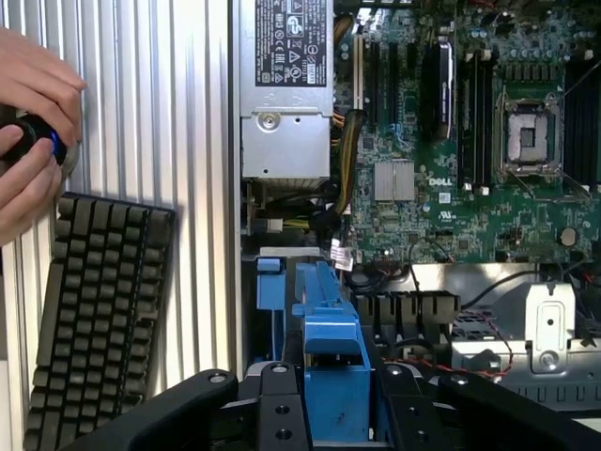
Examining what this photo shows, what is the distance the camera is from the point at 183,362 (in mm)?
446

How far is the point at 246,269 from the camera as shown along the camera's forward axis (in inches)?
11.77

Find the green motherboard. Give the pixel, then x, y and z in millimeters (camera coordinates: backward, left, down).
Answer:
[470, 169], at (-397, -184, -65)

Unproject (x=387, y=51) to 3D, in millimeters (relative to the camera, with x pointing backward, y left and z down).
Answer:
(-410, -98, -200)

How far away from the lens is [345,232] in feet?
1.194

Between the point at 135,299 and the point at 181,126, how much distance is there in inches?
8.02

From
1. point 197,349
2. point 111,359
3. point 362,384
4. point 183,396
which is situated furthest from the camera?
point 197,349

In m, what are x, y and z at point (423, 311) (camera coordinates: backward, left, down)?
(-0.347, -0.116, 0.077)

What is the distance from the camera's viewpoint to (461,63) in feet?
1.321

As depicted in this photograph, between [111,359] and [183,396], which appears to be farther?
[111,359]

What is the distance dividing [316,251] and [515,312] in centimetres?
22.3

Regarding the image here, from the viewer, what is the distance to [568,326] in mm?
348

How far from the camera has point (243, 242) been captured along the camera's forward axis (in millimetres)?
313

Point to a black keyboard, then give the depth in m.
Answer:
(89, 319), 0.405 m

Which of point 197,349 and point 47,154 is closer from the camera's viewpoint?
point 47,154

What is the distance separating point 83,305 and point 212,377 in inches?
14.54

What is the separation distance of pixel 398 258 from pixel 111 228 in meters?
0.320

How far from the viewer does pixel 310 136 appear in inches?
10.47

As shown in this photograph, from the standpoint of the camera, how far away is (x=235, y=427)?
9.6cm
